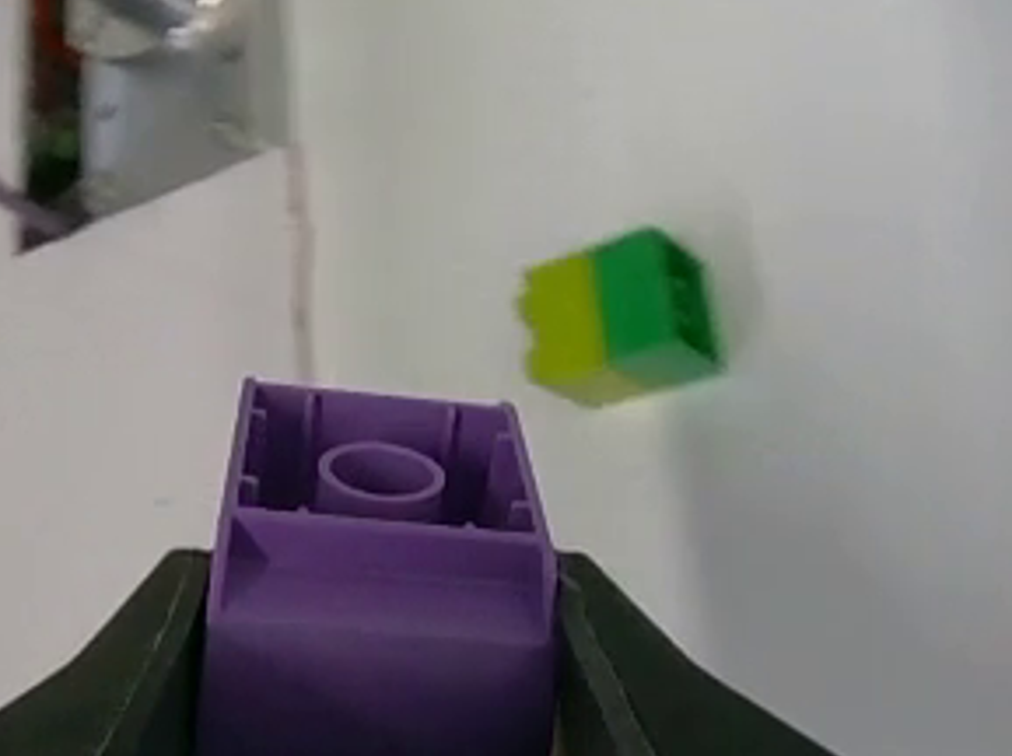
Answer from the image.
(1) Does a 2.3 inches opening suffice to grasp the green-yellow lego at <614, 316> across its width? Write 1 for yes and 0 for no.
Solution: 1
(2) Could you figure out which of the purple end brick at <383, 589> and the green-yellow lego at <614, 316> is farther away? Reply in plain English.
Solution: The green-yellow lego.
